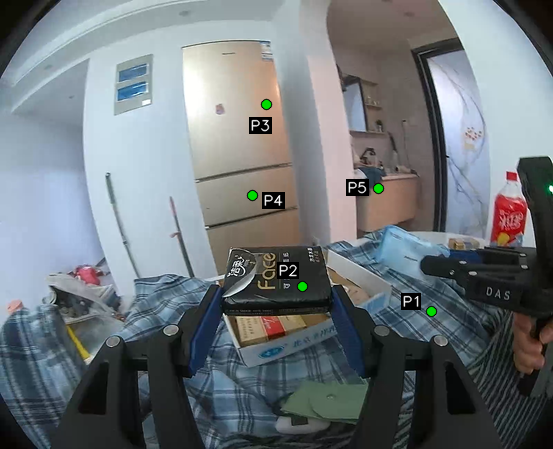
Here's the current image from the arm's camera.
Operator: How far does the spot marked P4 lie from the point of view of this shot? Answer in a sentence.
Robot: Relative to the camera, the spot marked P4 sits at a depth of 111.2 centimetres.
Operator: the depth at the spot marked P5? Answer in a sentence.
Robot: The distance from the camera to the spot marked P5 is 145.4 centimetres.
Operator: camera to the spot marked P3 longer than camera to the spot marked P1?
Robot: yep
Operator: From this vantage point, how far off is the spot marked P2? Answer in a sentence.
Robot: The spot marked P2 appears at a camera distance of 11.6 centimetres.
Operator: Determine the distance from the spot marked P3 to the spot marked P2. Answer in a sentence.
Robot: The real-world distance between the spot marked P3 and the spot marked P2 is approximately 115.9 centimetres.
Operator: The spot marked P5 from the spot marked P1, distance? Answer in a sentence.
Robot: distance from the spot marked P5 to the spot marked P1 is roughly 138.8 centimetres
